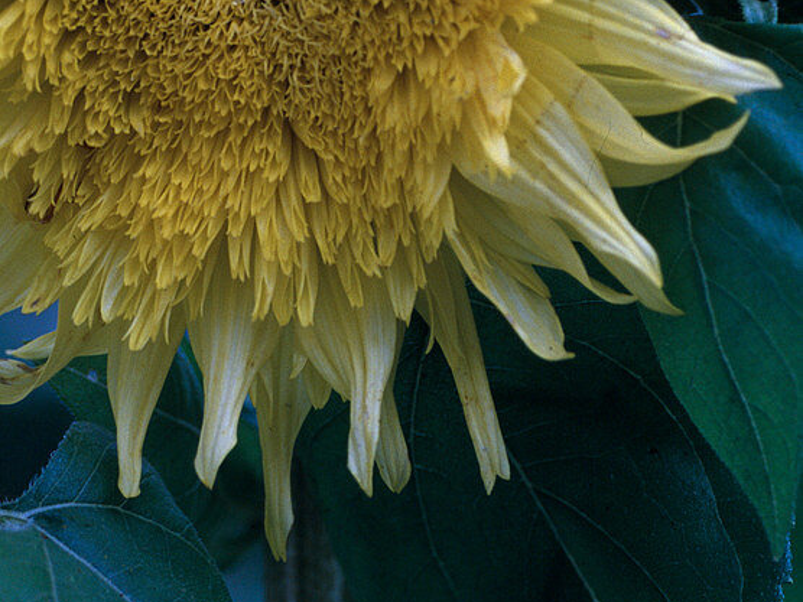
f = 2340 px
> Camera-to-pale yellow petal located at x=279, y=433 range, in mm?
340
